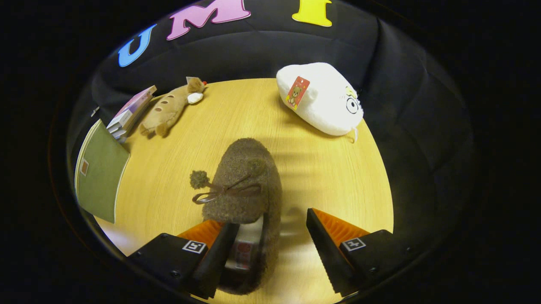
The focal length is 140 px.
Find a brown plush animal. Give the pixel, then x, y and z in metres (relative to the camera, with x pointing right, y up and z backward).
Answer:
[170, 109], at (-0.262, 0.130, -0.282)

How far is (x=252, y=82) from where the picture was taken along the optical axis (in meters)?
0.430

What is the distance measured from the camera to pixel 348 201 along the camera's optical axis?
176 millimetres

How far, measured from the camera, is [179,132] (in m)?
0.294

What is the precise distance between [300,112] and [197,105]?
31.5cm

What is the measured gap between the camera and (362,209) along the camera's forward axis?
6.42 inches

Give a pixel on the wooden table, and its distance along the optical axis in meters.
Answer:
[329,178], 0.203 meters

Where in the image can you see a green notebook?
(99, 173)

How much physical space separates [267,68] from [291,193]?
539 millimetres

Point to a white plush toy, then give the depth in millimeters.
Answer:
(324, 99), 188 millimeters

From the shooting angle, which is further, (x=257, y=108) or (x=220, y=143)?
(x=257, y=108)

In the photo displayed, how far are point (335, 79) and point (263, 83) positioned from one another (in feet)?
0.964

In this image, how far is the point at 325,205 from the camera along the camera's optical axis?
0.176 m

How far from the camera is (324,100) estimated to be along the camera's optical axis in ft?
0.619

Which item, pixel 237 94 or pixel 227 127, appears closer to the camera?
pixel 227 127

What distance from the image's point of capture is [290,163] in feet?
0.737

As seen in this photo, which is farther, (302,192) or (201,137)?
(201,137)

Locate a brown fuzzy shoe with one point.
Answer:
(247,186)

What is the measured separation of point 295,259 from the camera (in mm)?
129

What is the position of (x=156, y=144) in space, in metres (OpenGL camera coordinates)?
(-0.298, 0.027, -0.277)

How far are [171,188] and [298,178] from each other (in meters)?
0.230

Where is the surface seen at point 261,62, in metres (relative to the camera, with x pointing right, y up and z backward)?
(-0.038, 0.407, -0.447)
